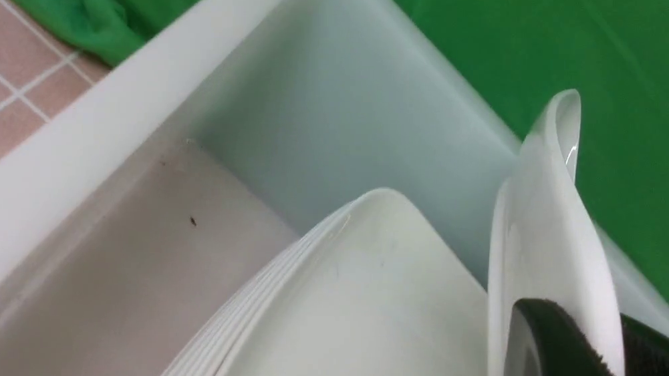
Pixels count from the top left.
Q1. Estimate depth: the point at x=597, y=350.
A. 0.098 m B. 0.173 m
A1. A

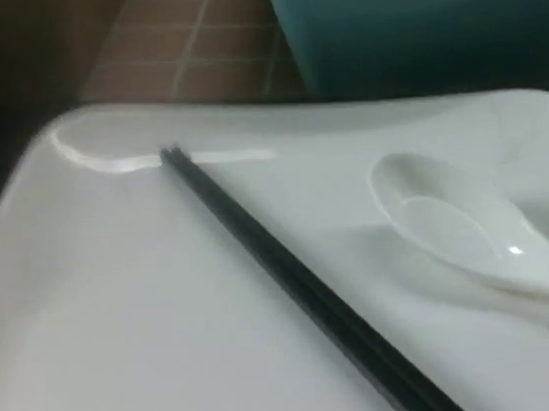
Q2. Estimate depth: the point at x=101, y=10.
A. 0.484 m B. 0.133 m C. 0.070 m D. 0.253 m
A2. A

